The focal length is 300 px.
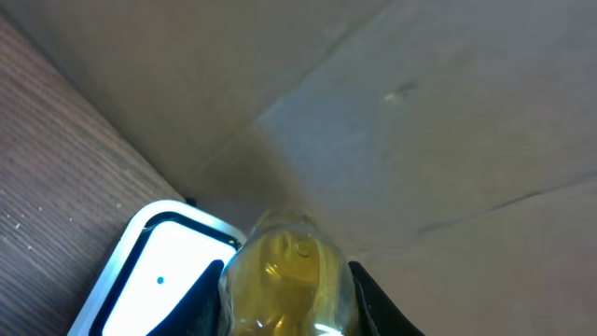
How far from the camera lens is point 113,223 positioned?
249 mm

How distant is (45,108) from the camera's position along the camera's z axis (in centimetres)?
25.3

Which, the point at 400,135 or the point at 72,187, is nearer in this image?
the point at 400,135

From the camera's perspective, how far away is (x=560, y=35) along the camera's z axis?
0.139 meters

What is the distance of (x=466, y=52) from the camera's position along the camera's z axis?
0.157 meters

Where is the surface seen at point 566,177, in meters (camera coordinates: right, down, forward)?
(0.151, 0.006, 0.167)

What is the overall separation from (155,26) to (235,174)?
131 mm

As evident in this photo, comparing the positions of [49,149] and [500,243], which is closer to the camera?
[500,243]

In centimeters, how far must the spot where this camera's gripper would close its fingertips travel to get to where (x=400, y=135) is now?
13.1

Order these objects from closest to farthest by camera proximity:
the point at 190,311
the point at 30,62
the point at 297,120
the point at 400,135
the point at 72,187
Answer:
the point at 190,311 → the point at 400,135 → the point at 297,120 → the point at 72,187 → the point at 30,62

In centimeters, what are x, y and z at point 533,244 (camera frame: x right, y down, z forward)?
(15.3, 5.0, 19.3)

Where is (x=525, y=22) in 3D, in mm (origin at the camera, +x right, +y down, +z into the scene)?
(109, -69, 142)

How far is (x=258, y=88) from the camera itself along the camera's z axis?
217 millimetres

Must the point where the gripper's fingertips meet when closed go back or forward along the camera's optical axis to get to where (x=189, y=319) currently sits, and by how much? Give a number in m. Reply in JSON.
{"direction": "back", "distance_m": 0.034}

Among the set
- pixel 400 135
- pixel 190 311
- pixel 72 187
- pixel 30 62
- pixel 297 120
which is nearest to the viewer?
pixel 190 311

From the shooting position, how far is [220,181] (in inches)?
11.06

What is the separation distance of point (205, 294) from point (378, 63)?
156 mm

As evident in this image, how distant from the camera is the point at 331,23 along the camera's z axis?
0.579 ft

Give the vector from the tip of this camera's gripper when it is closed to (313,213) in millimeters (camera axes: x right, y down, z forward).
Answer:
(15, 5, 162)

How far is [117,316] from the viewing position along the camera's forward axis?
0.544ft

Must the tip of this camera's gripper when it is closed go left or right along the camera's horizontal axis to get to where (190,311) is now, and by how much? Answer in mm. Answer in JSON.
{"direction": "left", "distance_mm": 22}

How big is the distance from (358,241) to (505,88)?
15.2 cm

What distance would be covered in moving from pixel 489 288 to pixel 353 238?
10.5 centimetres

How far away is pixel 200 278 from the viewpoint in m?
0.079

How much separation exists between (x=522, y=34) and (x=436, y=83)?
0.043 metres

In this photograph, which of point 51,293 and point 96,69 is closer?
point 51,293

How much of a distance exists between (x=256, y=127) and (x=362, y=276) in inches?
6.81
